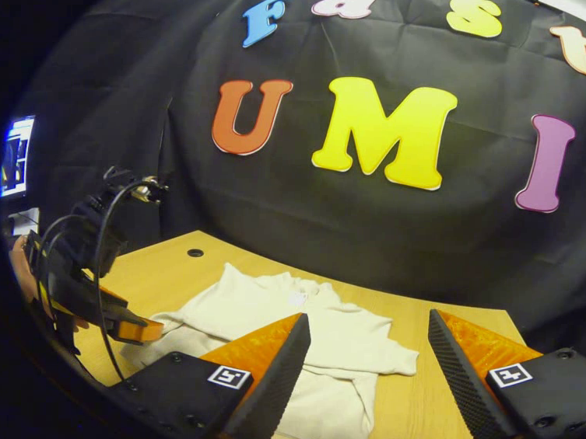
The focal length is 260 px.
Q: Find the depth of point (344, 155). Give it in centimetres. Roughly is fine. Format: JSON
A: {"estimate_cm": 66}
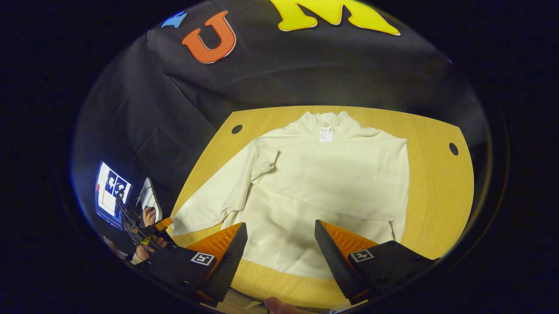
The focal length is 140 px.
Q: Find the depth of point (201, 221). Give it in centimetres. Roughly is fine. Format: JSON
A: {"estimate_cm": 36}
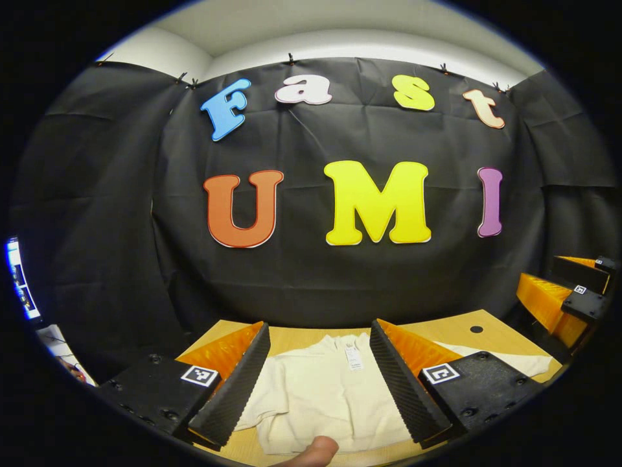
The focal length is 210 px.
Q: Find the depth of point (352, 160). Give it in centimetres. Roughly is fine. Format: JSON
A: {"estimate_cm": 62}
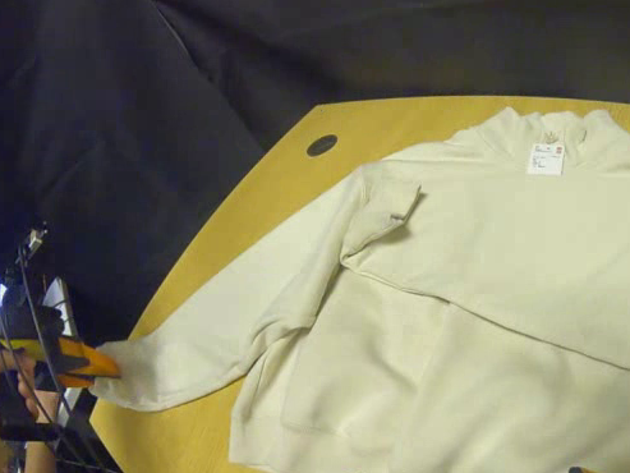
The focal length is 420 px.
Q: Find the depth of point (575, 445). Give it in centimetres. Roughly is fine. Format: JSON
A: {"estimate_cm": 19}
